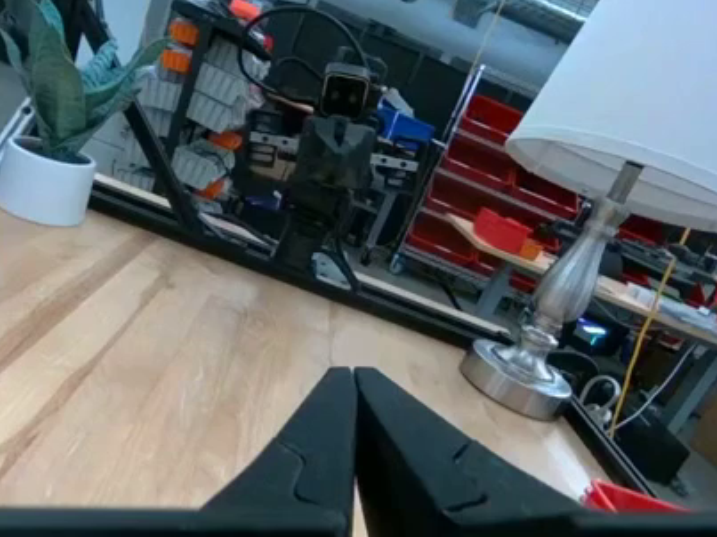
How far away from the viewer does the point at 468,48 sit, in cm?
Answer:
That's 459.6 cm.
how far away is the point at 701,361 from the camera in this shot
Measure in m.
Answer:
I'd estimate 3.168 m.
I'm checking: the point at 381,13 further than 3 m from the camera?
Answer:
yes
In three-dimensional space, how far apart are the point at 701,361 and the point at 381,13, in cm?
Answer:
It comes to 324.8 cm.
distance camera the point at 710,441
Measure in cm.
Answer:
It's 345.5 cm away.
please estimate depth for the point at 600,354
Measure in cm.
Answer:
Roughly 388.0 cm.
